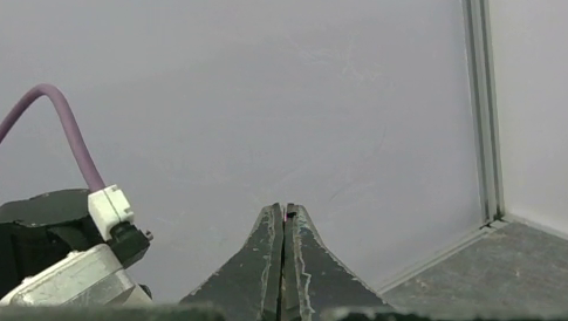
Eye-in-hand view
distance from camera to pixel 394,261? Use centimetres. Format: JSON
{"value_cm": 87.4}
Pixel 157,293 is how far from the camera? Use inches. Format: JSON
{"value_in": 27.2}
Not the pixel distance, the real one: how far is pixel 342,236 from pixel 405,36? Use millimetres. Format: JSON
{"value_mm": 329}
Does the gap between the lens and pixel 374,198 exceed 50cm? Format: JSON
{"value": true}
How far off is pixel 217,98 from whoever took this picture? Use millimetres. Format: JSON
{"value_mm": 671}
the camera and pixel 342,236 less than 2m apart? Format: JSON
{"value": true}
